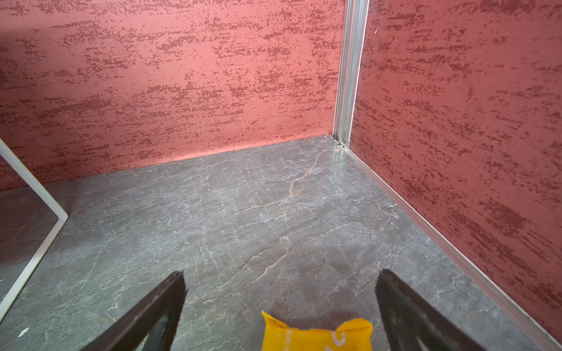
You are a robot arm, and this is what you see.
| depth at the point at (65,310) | 8.1 inches |
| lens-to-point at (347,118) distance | 19.1 inches |
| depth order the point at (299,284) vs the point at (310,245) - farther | the point at (310,245) |
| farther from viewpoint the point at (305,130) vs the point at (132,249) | the point at (305,130) |
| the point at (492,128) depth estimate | 8.7 inches |
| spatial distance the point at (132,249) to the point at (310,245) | 9.1 inches |
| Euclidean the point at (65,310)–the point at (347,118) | 21.4 inches |
